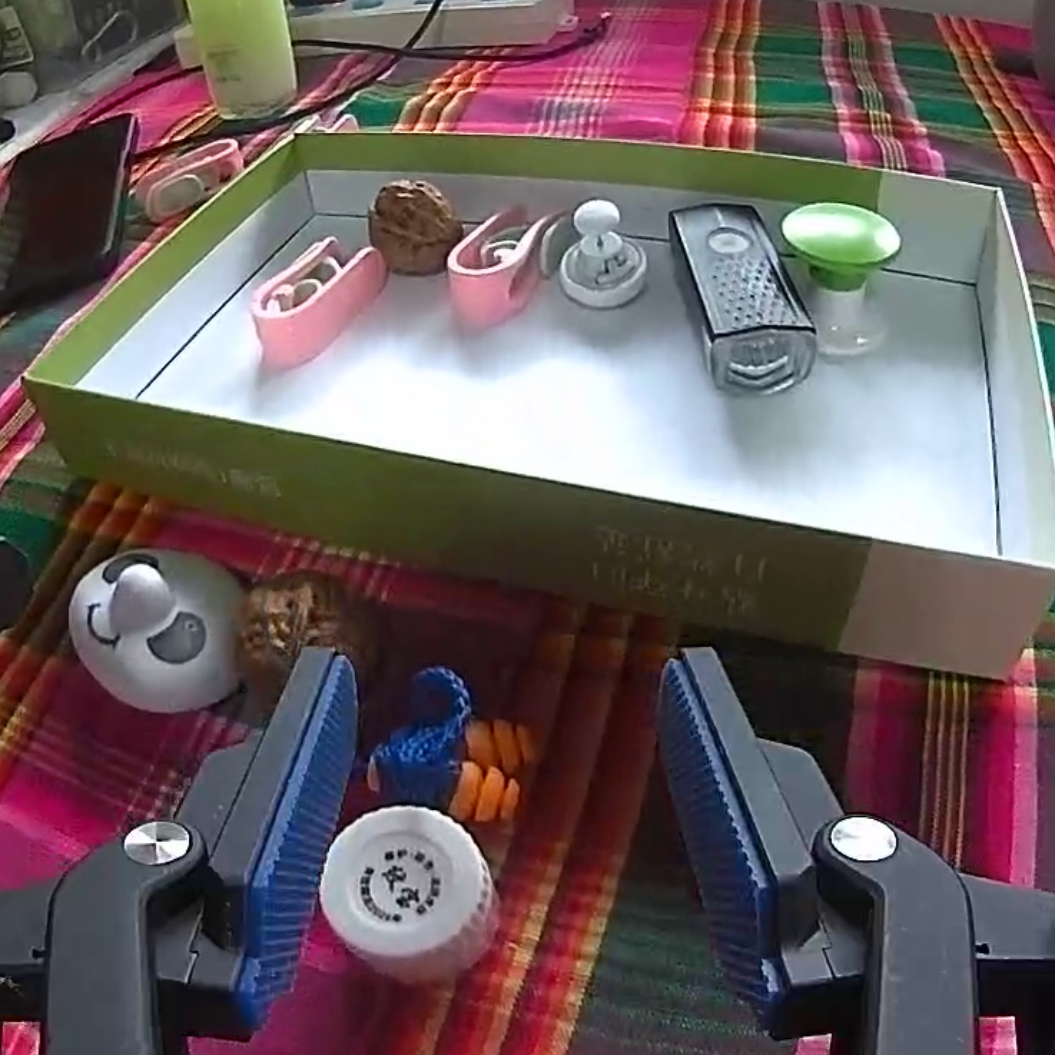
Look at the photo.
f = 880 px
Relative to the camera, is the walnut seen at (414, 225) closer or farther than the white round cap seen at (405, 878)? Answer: farther
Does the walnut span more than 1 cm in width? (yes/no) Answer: Yes.
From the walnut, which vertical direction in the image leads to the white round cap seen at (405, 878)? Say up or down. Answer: down
